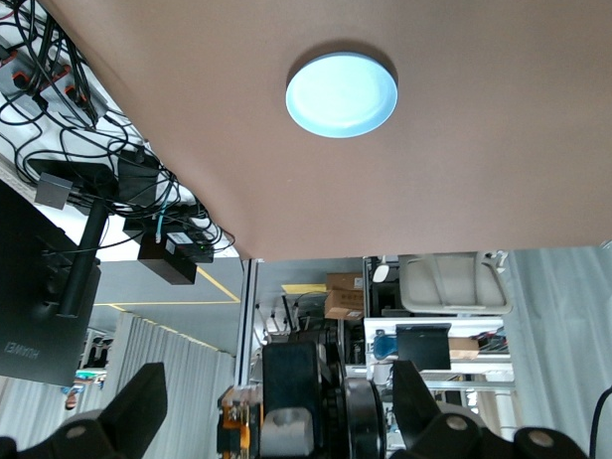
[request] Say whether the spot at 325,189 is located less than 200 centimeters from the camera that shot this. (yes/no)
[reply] Yes
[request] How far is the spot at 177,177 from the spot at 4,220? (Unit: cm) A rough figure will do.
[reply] 35 centimeters
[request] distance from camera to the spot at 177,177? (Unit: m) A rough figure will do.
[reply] 0.92 meters
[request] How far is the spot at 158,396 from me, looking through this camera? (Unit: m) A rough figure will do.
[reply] 0.14 meters
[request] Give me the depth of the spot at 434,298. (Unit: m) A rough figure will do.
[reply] 1.59 meters
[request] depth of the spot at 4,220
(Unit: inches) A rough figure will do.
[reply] 29 inches
